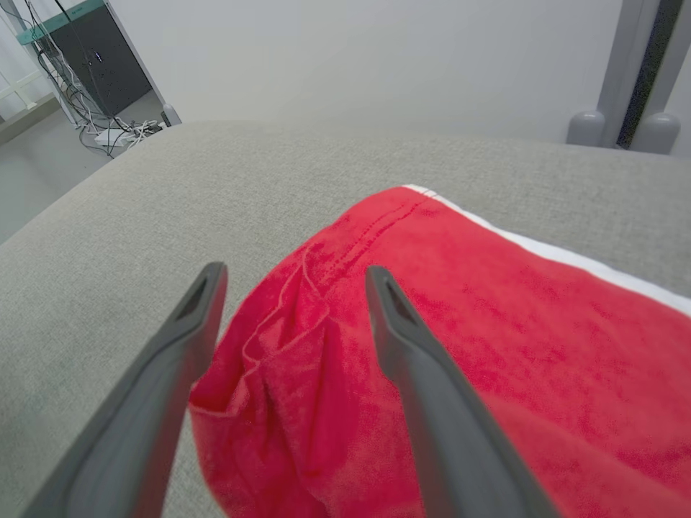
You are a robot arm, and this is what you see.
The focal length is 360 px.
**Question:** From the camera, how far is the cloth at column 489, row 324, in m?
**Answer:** Estimated at 0.133 m.

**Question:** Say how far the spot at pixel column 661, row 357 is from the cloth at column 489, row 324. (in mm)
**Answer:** Around 50 mm.

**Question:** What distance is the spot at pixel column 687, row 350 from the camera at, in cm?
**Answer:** I'd say 12.0 cm.

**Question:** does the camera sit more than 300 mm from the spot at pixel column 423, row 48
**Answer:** yes

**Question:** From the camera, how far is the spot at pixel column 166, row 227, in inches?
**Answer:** Depth: 11.3 in.

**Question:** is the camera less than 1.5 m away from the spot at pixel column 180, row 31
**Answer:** yes

